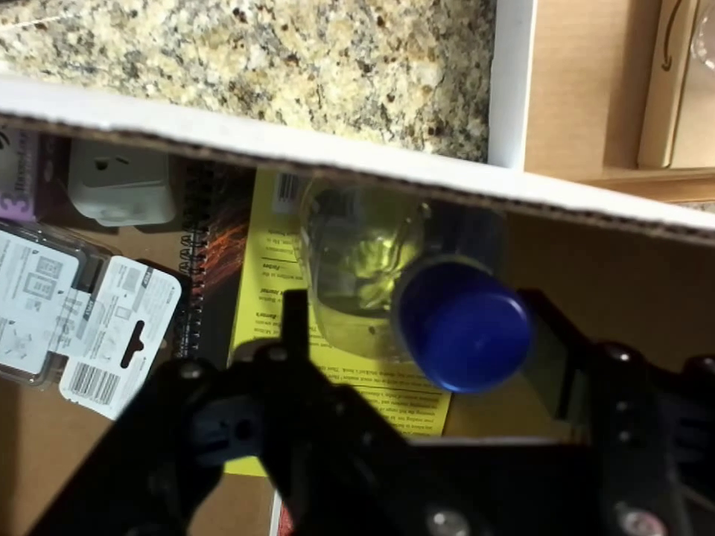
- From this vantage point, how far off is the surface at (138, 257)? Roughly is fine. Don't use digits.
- three hundred twenty-six millimetres
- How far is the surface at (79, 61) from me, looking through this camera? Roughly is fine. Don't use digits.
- two hundred ninety-six millimetres
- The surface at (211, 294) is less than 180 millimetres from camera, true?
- no
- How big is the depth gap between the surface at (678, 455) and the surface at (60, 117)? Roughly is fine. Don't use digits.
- forty-seven millimetres
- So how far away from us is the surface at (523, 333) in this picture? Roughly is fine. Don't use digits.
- one hundred twenty-six millimetres
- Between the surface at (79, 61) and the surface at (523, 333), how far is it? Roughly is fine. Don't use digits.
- two hundred eighty-nine millimetres
